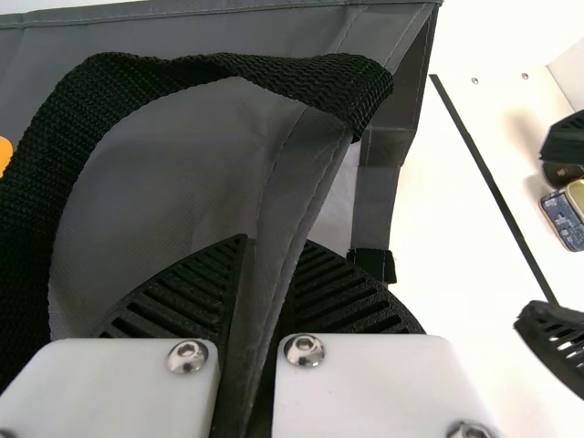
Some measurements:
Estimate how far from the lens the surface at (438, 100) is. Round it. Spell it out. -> fifty-six centimetres
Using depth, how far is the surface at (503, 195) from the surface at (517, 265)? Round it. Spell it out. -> eleven centimetres
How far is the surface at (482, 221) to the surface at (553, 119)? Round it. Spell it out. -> thirty-one centimetres
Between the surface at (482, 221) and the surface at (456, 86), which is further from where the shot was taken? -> the surface at (456, 86)
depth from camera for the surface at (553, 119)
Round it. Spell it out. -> sixty-four centimetres
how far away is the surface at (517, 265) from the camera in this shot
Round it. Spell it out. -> forty-nine centimetres
